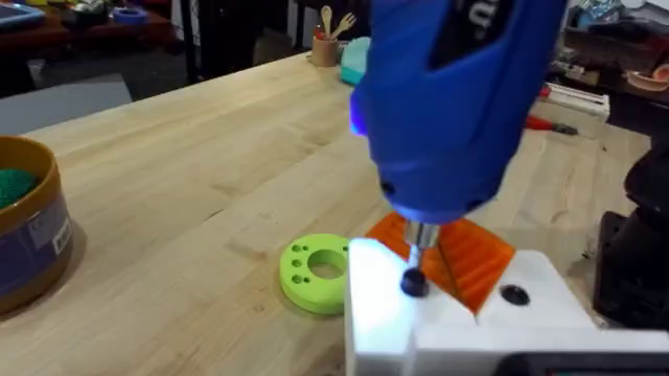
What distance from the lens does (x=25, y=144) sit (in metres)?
0.324

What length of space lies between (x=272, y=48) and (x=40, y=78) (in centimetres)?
107.2

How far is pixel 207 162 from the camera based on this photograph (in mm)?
487

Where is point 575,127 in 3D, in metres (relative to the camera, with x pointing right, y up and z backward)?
(0.454, 0.119, -0.708)

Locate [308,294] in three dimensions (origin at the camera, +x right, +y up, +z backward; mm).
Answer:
(-19, -86, -320)

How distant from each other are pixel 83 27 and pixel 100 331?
1381 mm

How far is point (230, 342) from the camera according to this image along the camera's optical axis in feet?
0.980

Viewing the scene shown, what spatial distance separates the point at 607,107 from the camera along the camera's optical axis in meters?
0.793

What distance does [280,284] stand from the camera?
1.137ft

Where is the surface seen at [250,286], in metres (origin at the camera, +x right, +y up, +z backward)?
(-0.073, -0.085, -0.342)

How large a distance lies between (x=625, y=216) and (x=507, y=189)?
0.149m

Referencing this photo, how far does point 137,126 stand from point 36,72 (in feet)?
3.669

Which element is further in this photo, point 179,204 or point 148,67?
point 148,67

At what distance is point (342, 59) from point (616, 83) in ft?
2.711

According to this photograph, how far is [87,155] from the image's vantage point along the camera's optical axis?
1.539 ft

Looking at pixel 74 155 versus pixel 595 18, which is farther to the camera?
pixel 595 18

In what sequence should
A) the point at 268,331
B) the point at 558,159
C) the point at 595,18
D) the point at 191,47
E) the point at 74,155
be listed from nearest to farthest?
1. the point at 268,331
2. the point at 74,155
3. the point at 558,159
4. the point at 595,18
5. the point at 191,47

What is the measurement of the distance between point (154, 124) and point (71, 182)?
0.494 ft

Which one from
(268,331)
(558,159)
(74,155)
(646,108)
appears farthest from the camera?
(646,108)

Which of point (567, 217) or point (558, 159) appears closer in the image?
point (567, 217)

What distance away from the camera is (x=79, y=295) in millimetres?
316

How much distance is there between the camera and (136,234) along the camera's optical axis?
376mm

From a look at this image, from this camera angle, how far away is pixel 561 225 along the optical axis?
18.43 inches
